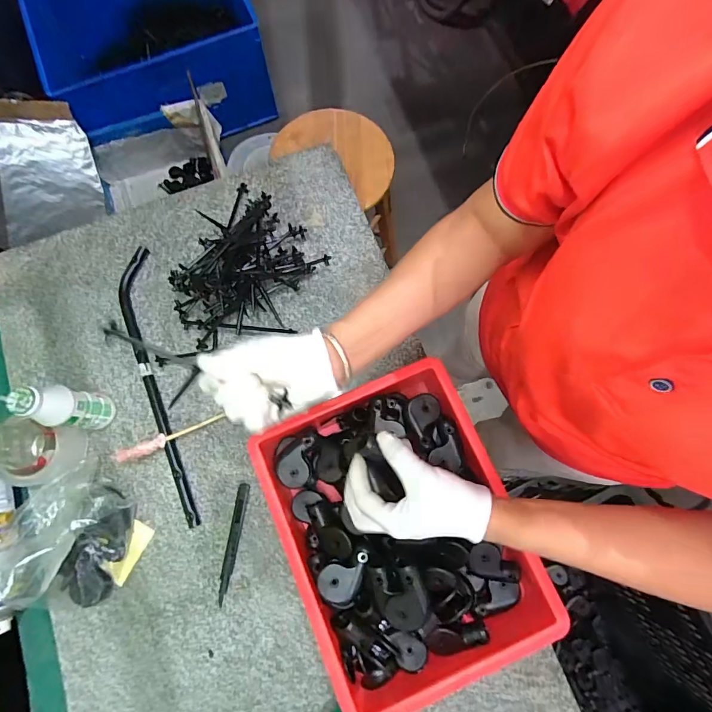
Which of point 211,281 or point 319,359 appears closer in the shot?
point 319,359

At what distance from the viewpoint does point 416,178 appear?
4.658ft

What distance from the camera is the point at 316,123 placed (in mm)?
891

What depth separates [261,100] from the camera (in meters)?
1.42

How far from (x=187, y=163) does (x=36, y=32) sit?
54.0 centimetres

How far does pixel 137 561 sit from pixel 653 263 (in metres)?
0.64

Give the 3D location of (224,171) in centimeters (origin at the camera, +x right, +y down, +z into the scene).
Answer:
(-42.4, -59.8, 130.4)

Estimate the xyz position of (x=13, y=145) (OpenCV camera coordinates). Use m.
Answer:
(-0.934, -0.574, 1.100)

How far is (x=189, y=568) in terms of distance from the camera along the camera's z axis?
1.755 ft

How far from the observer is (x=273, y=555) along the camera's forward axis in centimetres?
54.1

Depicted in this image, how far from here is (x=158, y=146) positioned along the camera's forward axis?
1.38 meters

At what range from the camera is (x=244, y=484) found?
55.1 cm

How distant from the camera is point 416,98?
1.56 metres

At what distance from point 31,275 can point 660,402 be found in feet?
2.65

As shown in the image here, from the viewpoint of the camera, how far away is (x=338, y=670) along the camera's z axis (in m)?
0.45

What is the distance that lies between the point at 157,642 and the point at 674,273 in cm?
65.5

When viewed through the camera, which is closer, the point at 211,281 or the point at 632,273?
the point at 632,273

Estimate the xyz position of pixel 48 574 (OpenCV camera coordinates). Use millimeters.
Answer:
(-366, 260, 479)

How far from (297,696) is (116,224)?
0.73 metres

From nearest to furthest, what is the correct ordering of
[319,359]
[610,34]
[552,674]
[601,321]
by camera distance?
[610,34] < [601,321] < [319,359] < [552,674]

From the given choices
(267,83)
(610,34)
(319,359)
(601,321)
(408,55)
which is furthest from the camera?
(408,55)

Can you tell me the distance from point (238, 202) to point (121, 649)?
650mm

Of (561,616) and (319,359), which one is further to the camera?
(561,616)
